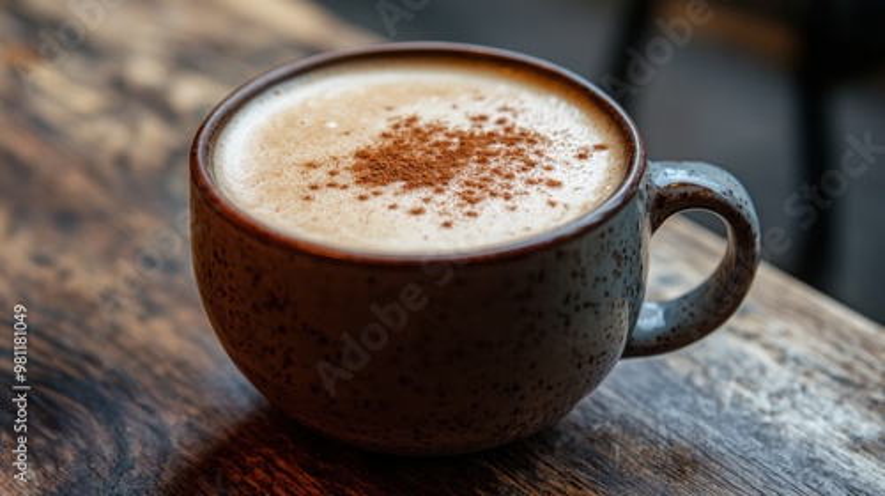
So how far away from us is the coffee at pixel (418, 155) in this picture in cm?
Answer:
34
How far is the cup rim at pixel (377, 257) from where the picture was taken in cm?
Answer:
29
How far from the camera would you say the ceramic cup at pixel (462, 303) is in cm?
Answer:
30
Give the depth of the cup handle at pixel (728, 273) relative to the camera. I need it in cm.
Answer:
34
For this image, is the spot at (174, 312) less than 70 cm away from the camera?
Answer:
Yes
please estimate depth for the spot at (538, 319)
I need it in cm.
Answer:
30
How far from the camera would you say the spot at (161, 378) is in cm?
Answer:
37
